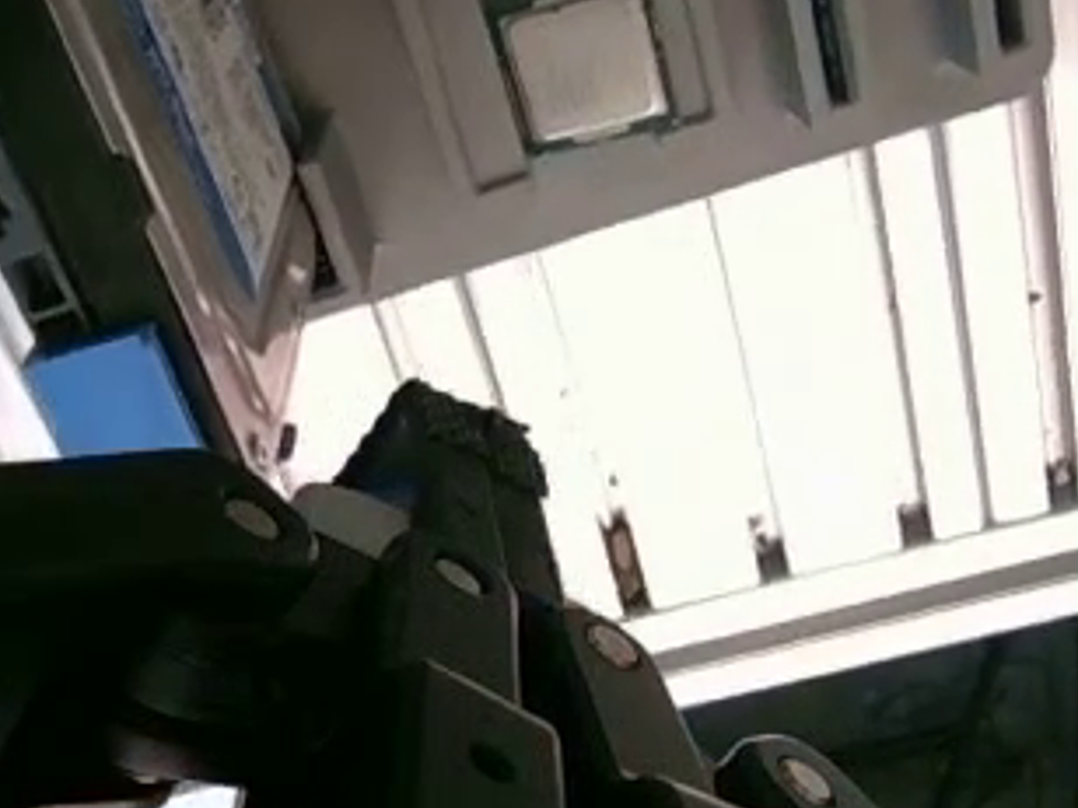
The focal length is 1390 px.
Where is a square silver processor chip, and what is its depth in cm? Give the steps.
Position in the image: (579, 50)
Opposite edges: (516, 80), (651, 47)
Size in pixels = sqrt((651 - 516)**2 + (80 - 47)**2) = 139 px
Actual size ~ 3.1 cm
Depth = focal length * actual size / size in pixels = 1390 * 3.1 / 139 = 31.0 cm
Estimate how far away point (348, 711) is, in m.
0.11
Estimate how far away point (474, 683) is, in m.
0.10
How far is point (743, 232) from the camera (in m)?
0.34
